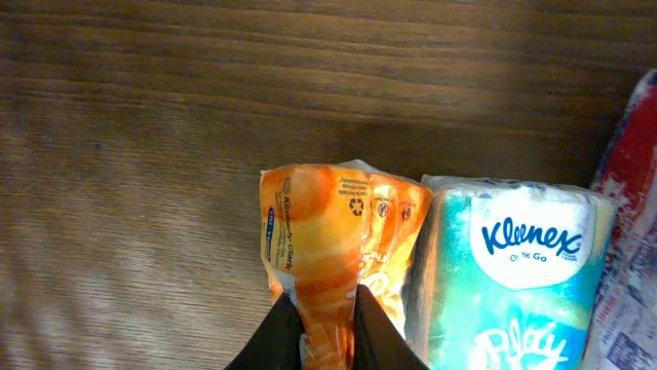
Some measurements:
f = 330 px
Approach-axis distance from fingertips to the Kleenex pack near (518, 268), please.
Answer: 0.006 m
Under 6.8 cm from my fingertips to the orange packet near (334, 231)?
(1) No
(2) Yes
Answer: 2
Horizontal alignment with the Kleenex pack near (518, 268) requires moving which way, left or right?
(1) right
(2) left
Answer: 1
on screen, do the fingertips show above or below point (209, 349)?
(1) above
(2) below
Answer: 1
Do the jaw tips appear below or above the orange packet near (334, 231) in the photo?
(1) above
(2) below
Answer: 2
